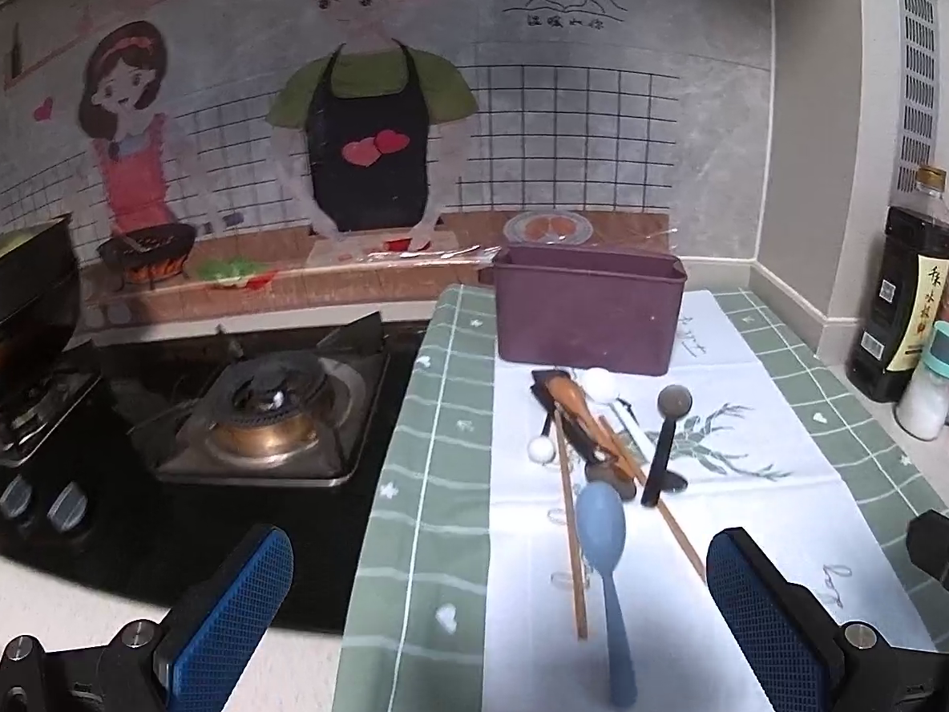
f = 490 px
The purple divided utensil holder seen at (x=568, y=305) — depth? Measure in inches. 18.4 inches
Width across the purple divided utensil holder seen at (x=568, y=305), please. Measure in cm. 17.8 centimetres
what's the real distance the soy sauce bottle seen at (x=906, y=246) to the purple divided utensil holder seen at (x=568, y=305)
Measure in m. 0.366 metres
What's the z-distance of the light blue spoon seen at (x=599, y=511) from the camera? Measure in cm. 31.4 centimetres
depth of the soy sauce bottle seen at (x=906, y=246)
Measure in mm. 354 millimetres
